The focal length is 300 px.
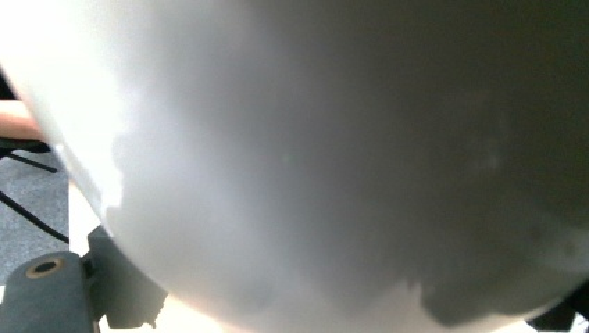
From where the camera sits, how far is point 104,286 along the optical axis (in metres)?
0.077

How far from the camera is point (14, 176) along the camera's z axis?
1.469 metres

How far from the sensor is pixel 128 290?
0.078 meters

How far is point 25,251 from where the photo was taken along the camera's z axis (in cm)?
116.0

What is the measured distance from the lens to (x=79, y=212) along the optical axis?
1.142 feet

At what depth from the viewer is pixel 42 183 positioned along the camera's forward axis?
1424mm

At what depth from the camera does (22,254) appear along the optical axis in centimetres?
115.1

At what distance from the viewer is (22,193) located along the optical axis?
1.382 metres

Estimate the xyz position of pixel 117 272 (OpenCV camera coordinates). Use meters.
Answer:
(-0.045, 0.027, 0.077)

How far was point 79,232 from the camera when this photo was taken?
1.071 ft
